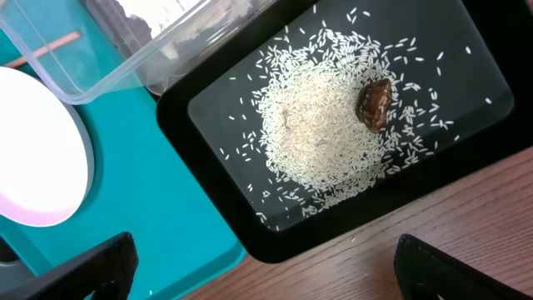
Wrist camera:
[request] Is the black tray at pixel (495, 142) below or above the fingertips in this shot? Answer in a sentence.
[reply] The black tray at pixel (495, 142) appears above the fingertips in the shot.
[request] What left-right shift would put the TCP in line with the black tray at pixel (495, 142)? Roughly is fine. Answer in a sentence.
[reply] Measured left/right from the fingertips, the black tray at pixel (495, 142) sits 0.18 m right.
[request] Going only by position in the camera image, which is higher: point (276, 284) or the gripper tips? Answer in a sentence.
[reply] In the camera image, the gripper tips appear higher than point (276, 284).
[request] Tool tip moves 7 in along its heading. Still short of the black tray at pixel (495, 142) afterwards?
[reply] Nope
